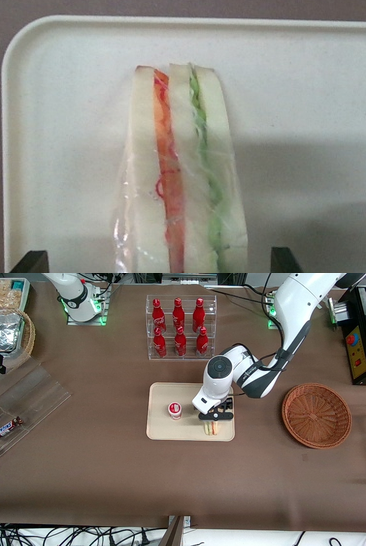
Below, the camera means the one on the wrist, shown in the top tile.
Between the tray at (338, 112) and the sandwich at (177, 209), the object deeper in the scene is the tray.
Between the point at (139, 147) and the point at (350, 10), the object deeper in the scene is the point at (350, 10).
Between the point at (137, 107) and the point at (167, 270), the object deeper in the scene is the point at (137, 107).
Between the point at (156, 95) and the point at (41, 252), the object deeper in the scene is the point at (156, 95).
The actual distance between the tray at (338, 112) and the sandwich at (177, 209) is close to 12.1 centimeters.
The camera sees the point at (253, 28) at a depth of 21.2 centimeters.
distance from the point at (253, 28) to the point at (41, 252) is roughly 15.6 centimeters
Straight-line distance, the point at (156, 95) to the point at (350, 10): 12.5 centimeters.
